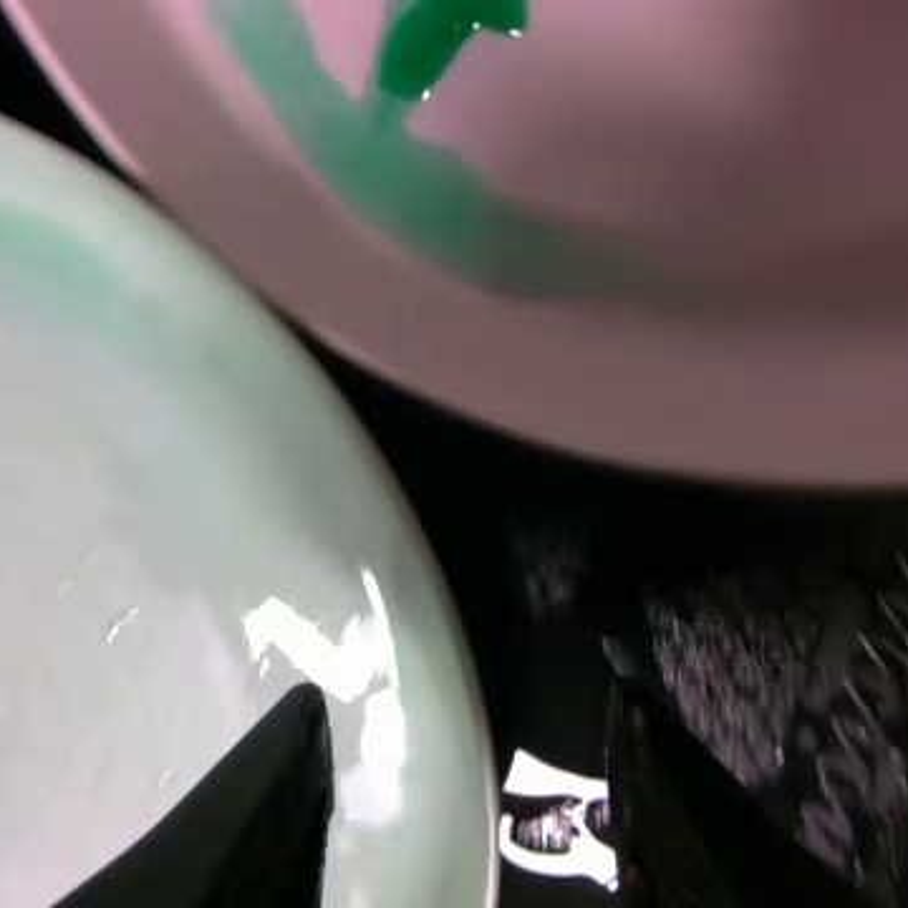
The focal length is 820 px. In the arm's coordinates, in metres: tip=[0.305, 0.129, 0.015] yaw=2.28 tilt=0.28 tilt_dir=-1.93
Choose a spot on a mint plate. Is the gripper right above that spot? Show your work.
Mint plate: at (8, 480)
Where the gripper would land: (469, 689)
Error right in the picture ~ -0.071 m
Error up in the picture ~ 0.024 m
Picture right, in the arm's axes = (cos(yaw), sin(yaw)) = (cos(2.28), sin(2.28)) = (-0.651, 0.759)
Picture up, in the arm's axes = (-sin(yaw), cos(yaw)) = (-0.759, -0.651)
Move = error right * picture right + error up * picture up = -0.071 * (-0.651, 0.759) + 0.024 * (-0.759, -0.651) = (0.028, -0.070) m
New position = tip + move = (0.305, 0.129) + (0.028, -0.070) = (0.333, 0.059) m
Length of the move = sqrt(0.028**2 + (-0.070)**2) = 0.075 m
Lined up (within 0.02 m)? 0.075 >= 0.02, so no
